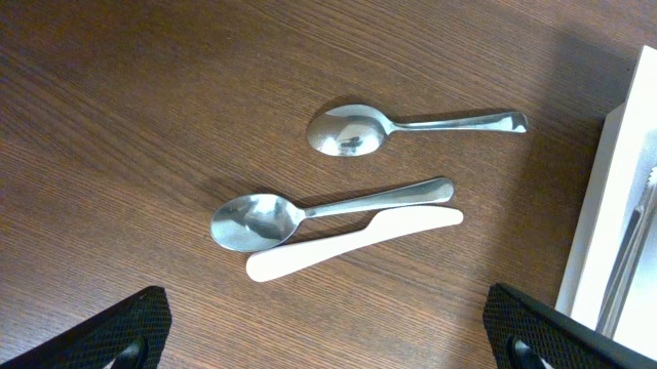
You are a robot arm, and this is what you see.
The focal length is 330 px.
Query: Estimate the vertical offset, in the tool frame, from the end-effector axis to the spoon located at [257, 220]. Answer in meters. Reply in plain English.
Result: Shift 0.057m down.
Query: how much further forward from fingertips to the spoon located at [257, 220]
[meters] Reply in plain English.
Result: 0.135m or so.
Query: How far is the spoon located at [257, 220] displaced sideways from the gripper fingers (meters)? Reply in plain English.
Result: Looks like 0.052m to the left.
